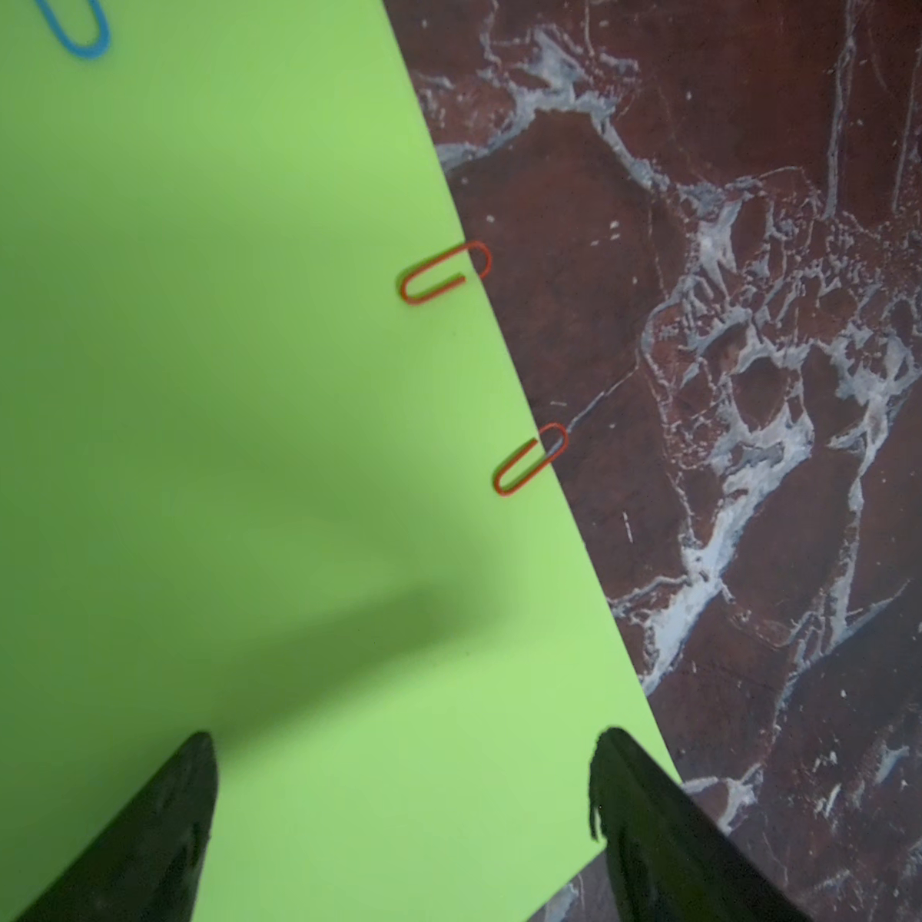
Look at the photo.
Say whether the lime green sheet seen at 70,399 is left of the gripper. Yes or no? yes
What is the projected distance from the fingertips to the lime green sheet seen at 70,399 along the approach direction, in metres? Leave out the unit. 0.018
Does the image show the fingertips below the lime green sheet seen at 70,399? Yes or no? yes
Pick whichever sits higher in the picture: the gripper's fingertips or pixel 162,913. the gripper's fingertips
